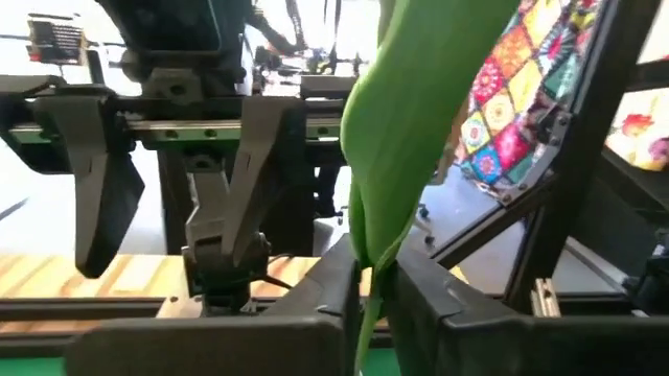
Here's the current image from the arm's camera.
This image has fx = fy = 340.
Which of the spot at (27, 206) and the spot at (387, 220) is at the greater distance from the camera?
That would be the spot at (27, 206).

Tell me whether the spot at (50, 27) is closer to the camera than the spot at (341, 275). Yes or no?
No.

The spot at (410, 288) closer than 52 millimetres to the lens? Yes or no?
No.

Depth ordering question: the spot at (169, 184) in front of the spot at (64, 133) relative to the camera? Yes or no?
No.

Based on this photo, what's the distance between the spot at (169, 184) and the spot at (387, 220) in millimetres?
~1610 millimetres

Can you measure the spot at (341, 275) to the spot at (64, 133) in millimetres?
Just about 151 millimetres.

